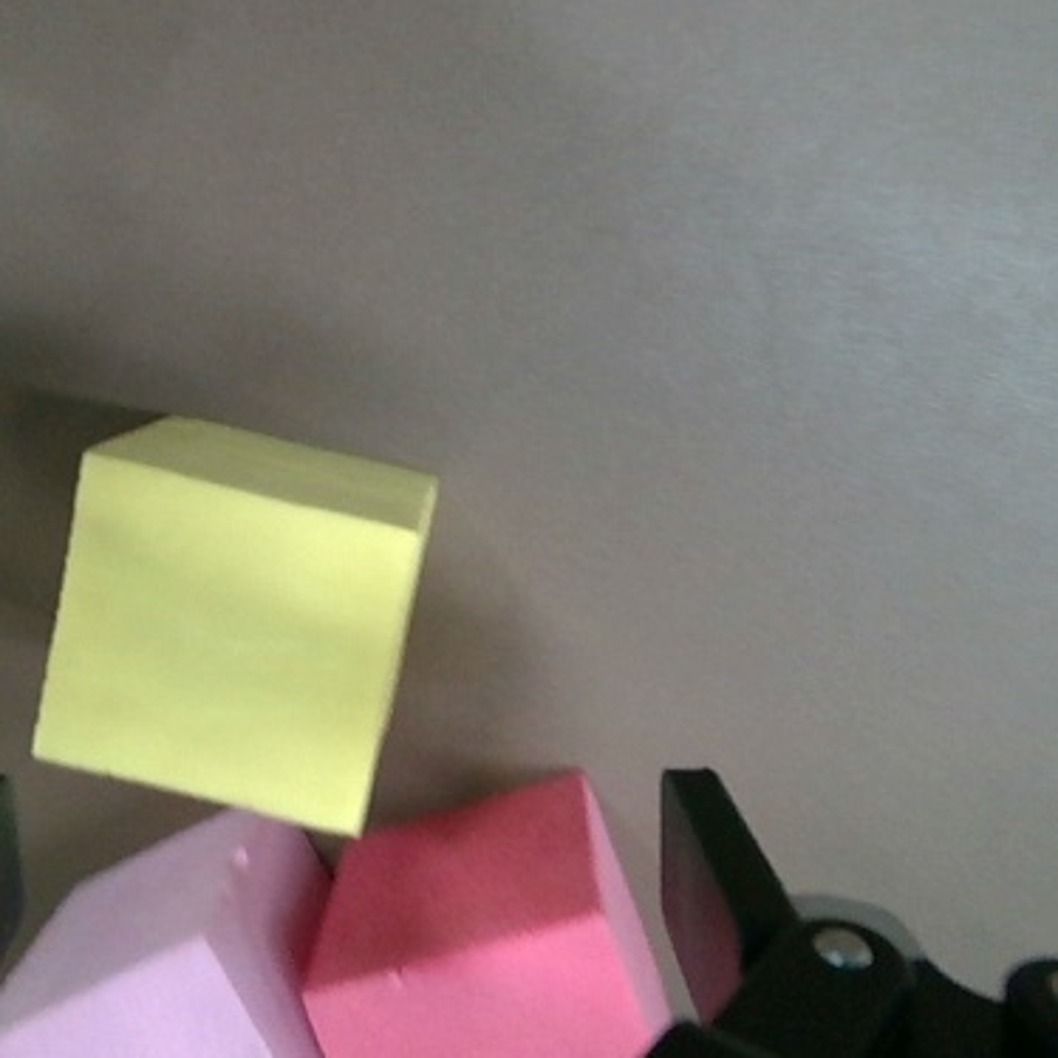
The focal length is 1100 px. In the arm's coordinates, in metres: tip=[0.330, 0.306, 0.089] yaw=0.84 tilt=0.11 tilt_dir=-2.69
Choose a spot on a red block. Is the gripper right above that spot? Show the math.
Red block: pixel (493, 923)
Going straight down, the gripper lands at: (371, 703)
Gap right in the picture: about 0.022 m
Gap up in the picture: about -0.046 m
Picture right, in the arm's axes = (cos(yaw), sin(yaw)) = (cos(0.84), sin(0.84)) = (0.667, 0.745)
Picture up, in the arm's axes = (-sin(yaw), cos(yaw)) = (-0.745, 0.667)
Move = gap right * picture right + gap up * picture up = 0.022 * (0.667, 0.745) + (-0.046) * (-0.745, 0.667) = (0.049, -0.014) m
Goal = tip + move = (0.330, 0.306) + (0.049, -0.014) = (0.379, 0.292) m
Distance to move = sqrt(0.049^2 + (-0.014)^2) = 0.051 m
Lined up (within 0.02 m)? 0.051 >= 0.02, so no
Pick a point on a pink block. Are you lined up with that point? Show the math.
Pink block: pixel (168, 951)
Going straight down, the gripper lands at: (371, 703)
Gap right in the picture: about -0.040 m
Gap up in the picture: about -0.050 m
Picture right, in the arm's axes = (cos(yaw), sin(yaw)) = (cos(0.84), sin(0.84)) = (0.667, 0.745)
Picture up, in the arm's axes = (-sin(yaw), cos(yaw)) = (-0.745, 0.667)
Move = gap right * picture right + gap up * picture up = -0.040 * (0.667, 0.745) + (-0.050) * (-0.745, 0.667) = (0.011, -0.063) m
Goal = tip + move = (0.330, 0.306) + (0.011, -0.063) = (0.341, 0.243) m
Distance to move = sqrt(0.011^2 + (-0.063)^2) = 0.064 m
Lined up (within 0.02 m)? 0.064 >= 0.02, so no
